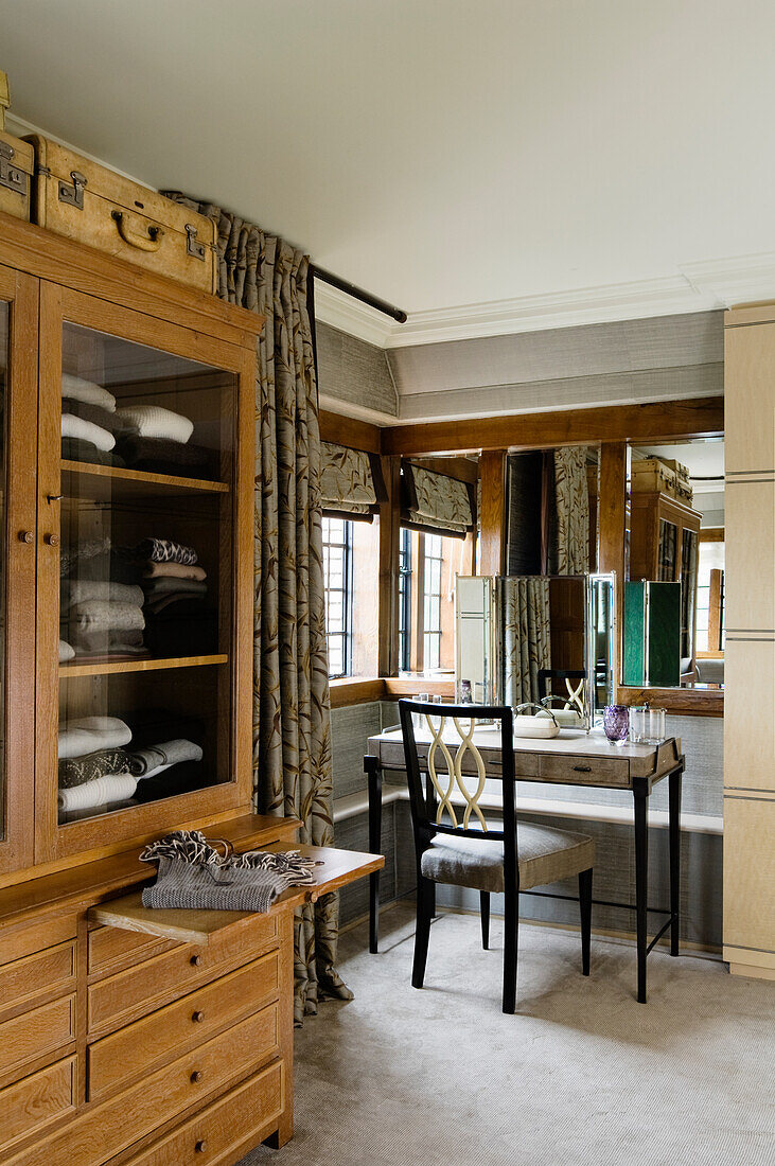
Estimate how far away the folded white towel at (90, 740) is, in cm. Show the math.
Edges: (57, 746), (130, 729)
Real span ≈ 15.3 cm
Span in pixels = √((130 − 57)² + (746 − 729)²) = 75 px
Focal length ≈ 960 px
Depth = focal length × real span ÷ span in pixels = 960 × 15.3 ÷ 75 = 195.8 cm
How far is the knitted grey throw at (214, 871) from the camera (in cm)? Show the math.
Edges: (140, 859), (314, 866)
Real span ≈ 34.9 cm
Span in pixels = √((314 − 140)² + (866 − 859)²) = 174 px
Depth = focal length × real span ÷ span in pixels = 960 × 34.9 ÷ 174 = 192.6 cm
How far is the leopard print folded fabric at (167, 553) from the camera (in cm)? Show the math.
Edges: (136, 548), (198, 556)
Real span ≈ 14.1 cm
Span in pixels = √((198 − 136)² + (556 − 548)²) = 63 px
Depth = focal length × real span ÷ span in pixels = 960 × 14.1 ÷ 63 = 214.9 cm
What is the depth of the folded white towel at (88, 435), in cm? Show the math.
Edges: (61, 423), (115, 442)
Real span ≈ 11.6 cm
Span in pixels = √((115 − 61)² + (442 − 423)²) = 57 px
Depth = focal length × real span ÷ span in pixels = 960 × 11.6 ÷ 57 = 195.4 cm
